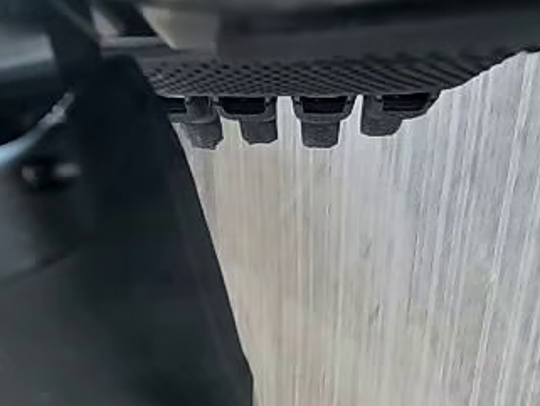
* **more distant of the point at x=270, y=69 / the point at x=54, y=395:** The point at x=270, y=69.
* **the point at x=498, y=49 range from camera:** 7cm.
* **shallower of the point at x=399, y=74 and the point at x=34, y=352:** The point at x=34, y=352.
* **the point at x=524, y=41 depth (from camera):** 6cm.
